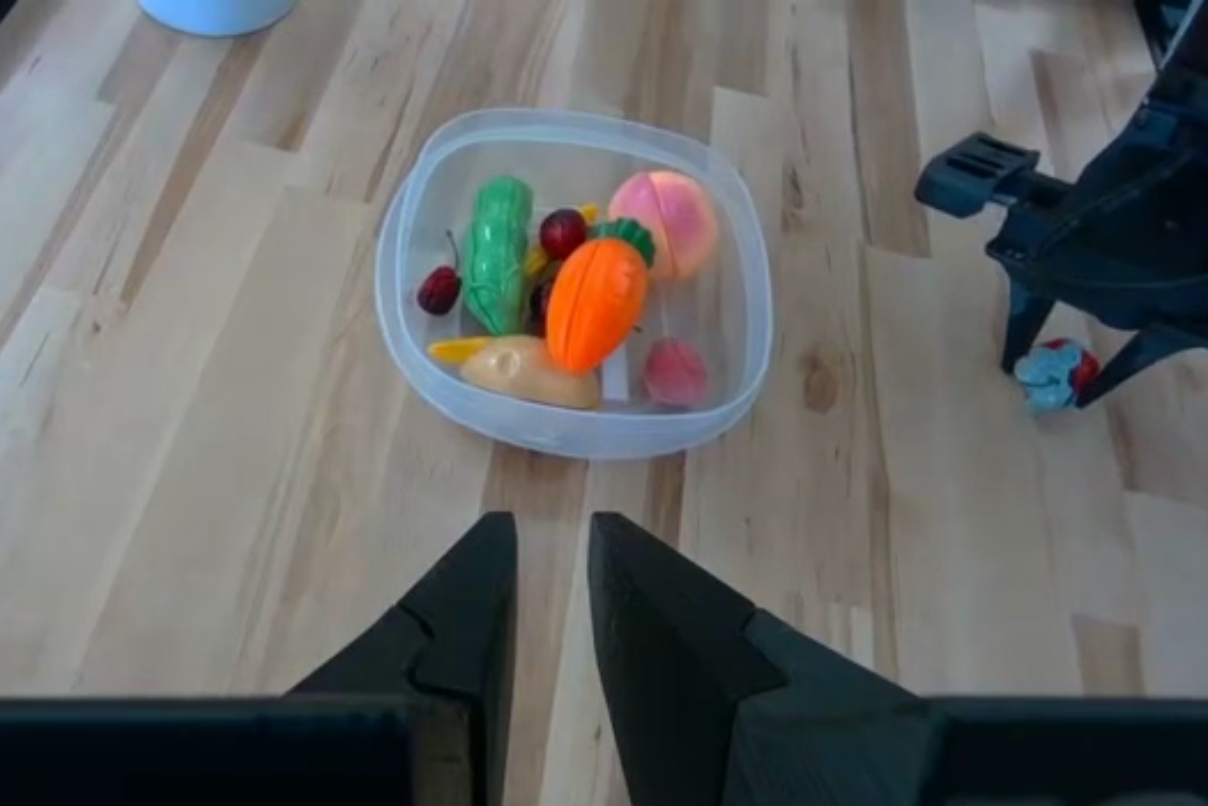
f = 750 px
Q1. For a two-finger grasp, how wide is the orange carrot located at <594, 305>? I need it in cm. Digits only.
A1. 3.8

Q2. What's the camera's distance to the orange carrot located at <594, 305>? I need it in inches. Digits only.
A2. 12.0

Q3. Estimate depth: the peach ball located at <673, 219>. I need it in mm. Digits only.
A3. 338

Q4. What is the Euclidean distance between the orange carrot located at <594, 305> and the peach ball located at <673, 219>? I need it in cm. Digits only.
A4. 6.9

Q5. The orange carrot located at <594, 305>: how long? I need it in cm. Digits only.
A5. 5.9

